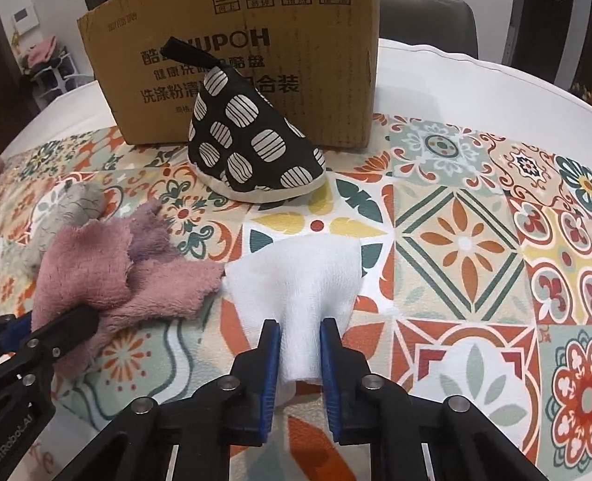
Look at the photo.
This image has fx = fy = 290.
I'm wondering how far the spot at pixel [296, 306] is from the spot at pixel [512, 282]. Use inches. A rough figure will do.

5 in

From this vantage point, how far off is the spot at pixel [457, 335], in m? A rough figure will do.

0.12 m

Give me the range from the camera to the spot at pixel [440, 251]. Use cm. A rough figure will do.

15 cm

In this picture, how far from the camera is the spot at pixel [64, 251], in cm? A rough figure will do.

11 cm

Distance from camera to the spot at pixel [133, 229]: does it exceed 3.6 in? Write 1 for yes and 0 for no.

1

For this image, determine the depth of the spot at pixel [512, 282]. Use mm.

131 mm

